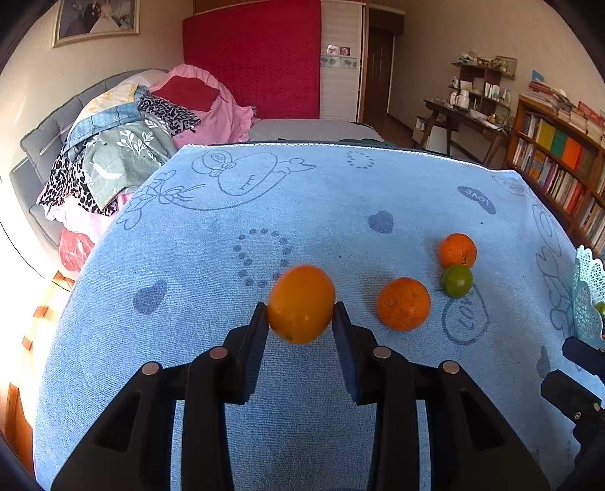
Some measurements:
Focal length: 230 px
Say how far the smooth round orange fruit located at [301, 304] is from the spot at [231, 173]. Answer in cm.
24.7
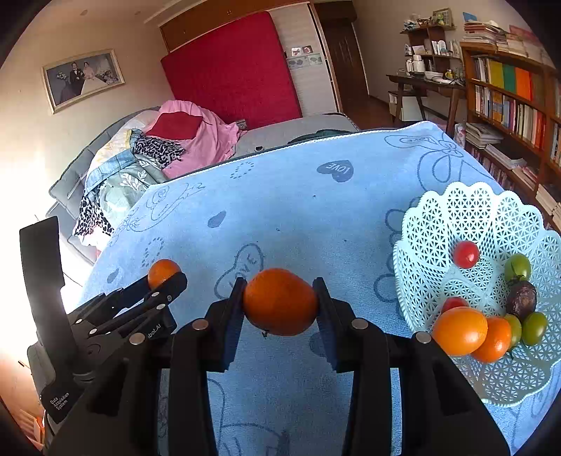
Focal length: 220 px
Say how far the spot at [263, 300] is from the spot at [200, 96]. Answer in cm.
344.1
